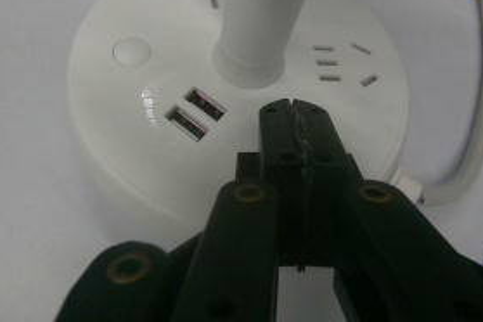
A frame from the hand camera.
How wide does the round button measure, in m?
about 0.012 m

